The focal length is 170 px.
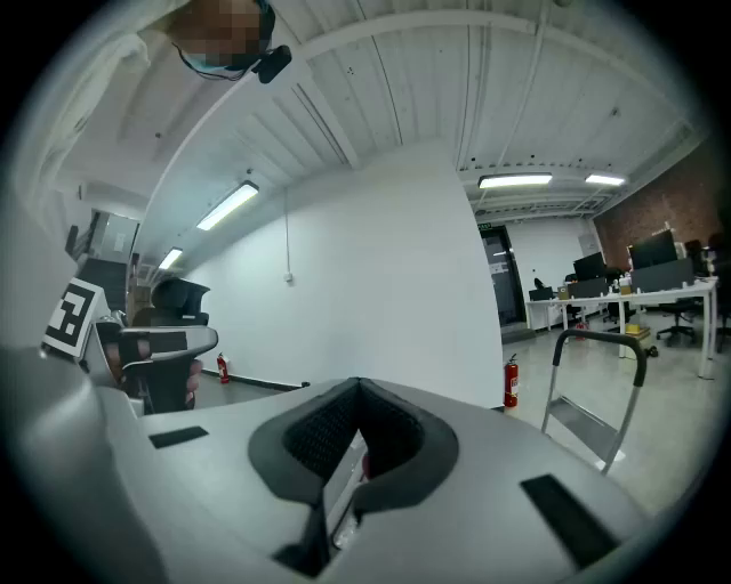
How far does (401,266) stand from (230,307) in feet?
7.85

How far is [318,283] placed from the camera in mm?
1685

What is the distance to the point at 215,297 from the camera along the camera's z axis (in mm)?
2277

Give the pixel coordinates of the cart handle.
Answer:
[602, 337]

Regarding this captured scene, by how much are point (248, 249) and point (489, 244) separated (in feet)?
15.65

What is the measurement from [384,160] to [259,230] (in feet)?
5.79

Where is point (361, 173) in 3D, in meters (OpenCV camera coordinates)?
(-0.028, -1.285, 1.616)

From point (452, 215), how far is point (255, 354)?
8.772ft

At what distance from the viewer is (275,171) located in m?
1.63

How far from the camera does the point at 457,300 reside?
1.29m

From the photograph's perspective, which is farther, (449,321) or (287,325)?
(287,325)

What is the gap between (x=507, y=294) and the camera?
10.864 feet

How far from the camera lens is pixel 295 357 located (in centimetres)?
173.0

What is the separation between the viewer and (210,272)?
2.38 metres

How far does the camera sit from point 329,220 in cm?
168.5

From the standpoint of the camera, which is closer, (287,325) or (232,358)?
(287,325)

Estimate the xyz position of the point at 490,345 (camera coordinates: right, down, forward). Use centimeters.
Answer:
(102.1, 40.8, 118.5)

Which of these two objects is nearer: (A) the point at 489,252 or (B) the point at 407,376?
(B) the point at 407,376
